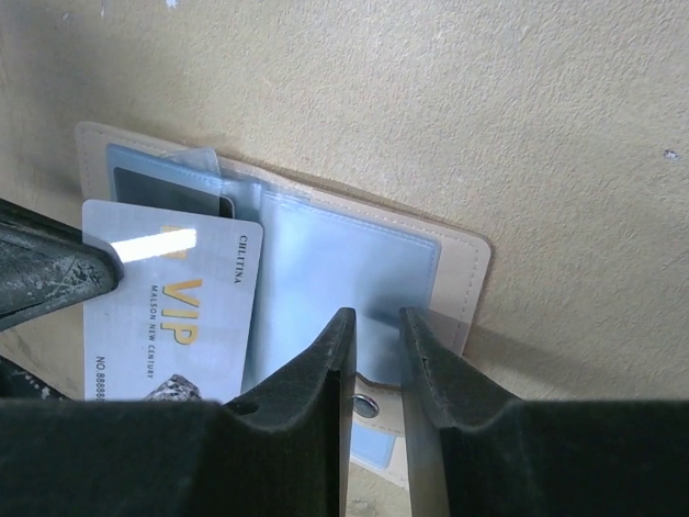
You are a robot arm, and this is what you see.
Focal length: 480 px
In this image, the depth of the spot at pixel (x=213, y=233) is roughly 15.8 cm.
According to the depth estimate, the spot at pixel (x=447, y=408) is 7.0 cm from the camera.
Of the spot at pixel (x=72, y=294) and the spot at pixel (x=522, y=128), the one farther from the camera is the spot at pixel (x=72, y=294).
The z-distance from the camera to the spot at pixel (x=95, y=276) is 15.2 cm.
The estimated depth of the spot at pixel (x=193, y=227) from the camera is 15.7 cm.
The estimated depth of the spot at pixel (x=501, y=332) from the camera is 14.1 cm.
